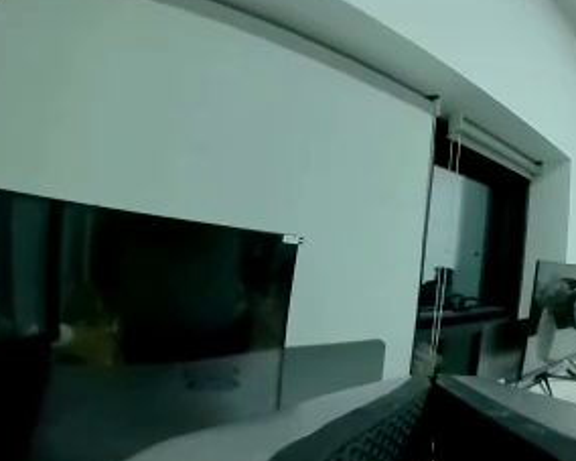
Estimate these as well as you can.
What's the range from the camera to the spot at (x=522, y=74)?
About 36.8 inches.
Camera-to-spot at (x=268, y=72) range?
About 30.6 inches.
How far is the spot at (x=447, y=226) located from the large white panel at (x=183, y=181)? Don't guess: give "N/A" if it isn't shown.
About 40.6 inches.
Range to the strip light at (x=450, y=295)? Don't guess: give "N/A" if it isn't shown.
N/A
